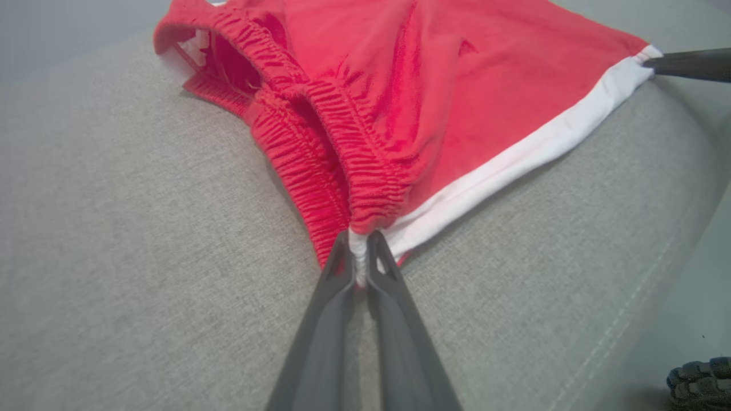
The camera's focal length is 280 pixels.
Q1. Say the depth of the spot at pixel (653, 243). In cm, please.
A1. Roughly 13.3 centimetres.

Q2. Which object lies further away from the lens, the spot at pixel (608, 283) or the spot at pixel (220, 345)?
A2. It's the spot at pixel (608, 283).

Q3. What's the distance to the spot at pixel (506, 291) from the camera position in cm?
A3. I'd say 11.6 centimetres.

Q4. What's the depth of the spot at pixel (568, 127) in this frame in cm?
A4. Its depth is about 15.7 centimetres.

Q5. The spot at pixel (479, 230) — depth in cm?
A5. Depth: 12.8 centimetres.

Q6. How far is the spot at pixel (389, 91) from where the picture was taken in cm?
A6. Approximately 14.0 centimetres.

Q7. how far away is the spot at pixel (568, 127) from the spot at pixel (653, 243)
In cm, please.
A7. Roughly 7.4 centimetres in a straight line.

